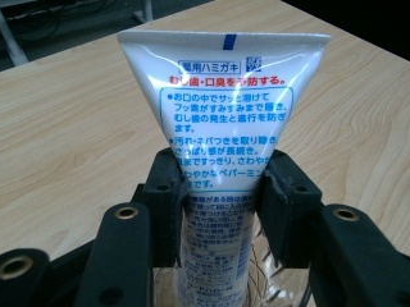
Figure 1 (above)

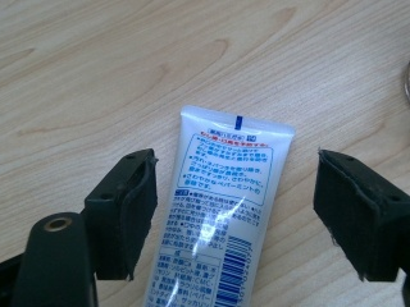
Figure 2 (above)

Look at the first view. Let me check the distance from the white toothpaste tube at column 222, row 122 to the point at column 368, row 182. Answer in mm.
223
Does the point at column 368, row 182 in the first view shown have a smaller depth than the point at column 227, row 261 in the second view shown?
no
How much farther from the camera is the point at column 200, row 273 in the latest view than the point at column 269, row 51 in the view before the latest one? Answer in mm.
23
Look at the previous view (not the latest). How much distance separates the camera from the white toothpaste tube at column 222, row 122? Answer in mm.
85
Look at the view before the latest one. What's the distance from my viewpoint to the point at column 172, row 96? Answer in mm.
84
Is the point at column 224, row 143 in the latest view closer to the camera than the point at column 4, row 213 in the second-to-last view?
yes
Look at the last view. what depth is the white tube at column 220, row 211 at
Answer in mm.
117
